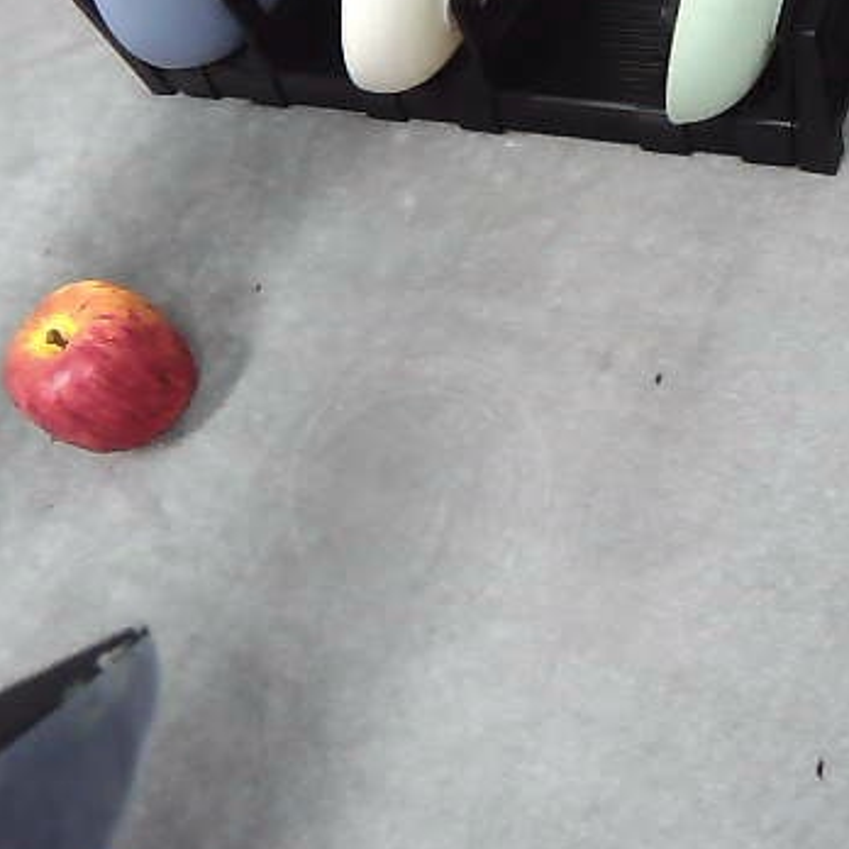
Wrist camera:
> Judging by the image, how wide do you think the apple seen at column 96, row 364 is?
0.076 m
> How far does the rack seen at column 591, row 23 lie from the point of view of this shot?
0.540 m
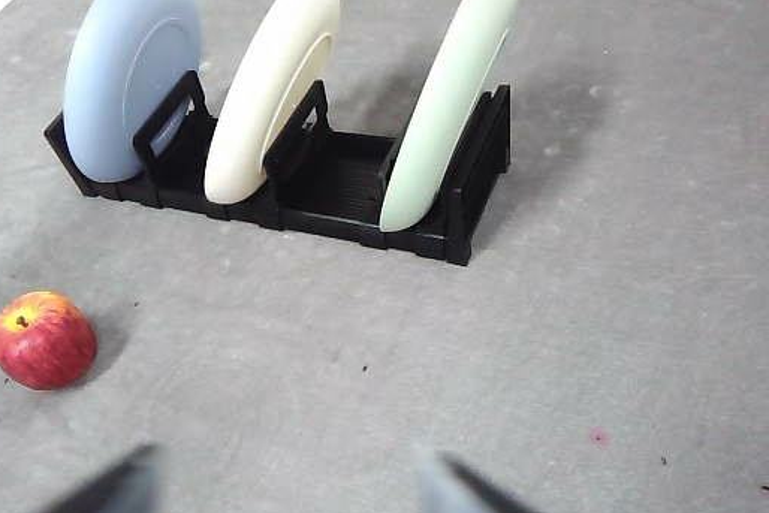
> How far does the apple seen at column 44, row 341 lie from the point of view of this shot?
0.499 m
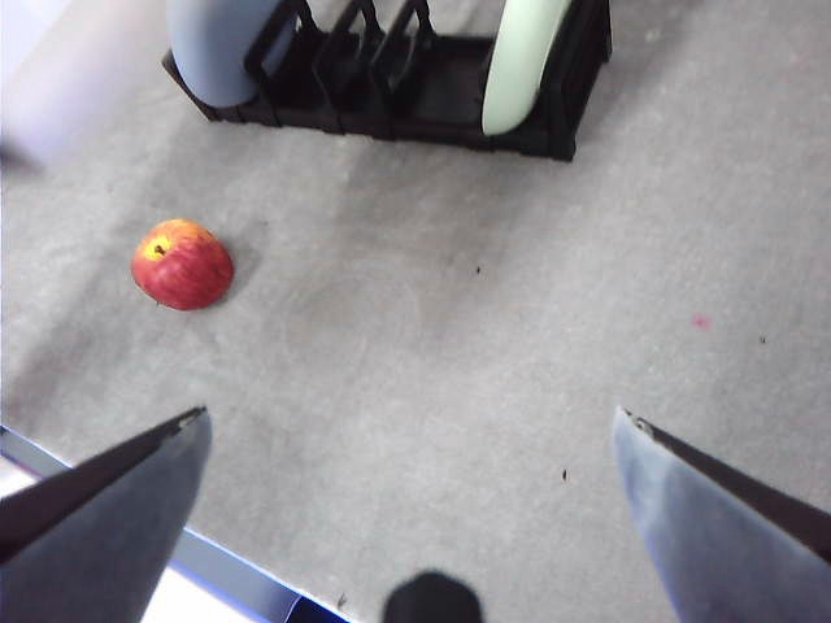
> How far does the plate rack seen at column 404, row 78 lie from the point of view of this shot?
0.534 m
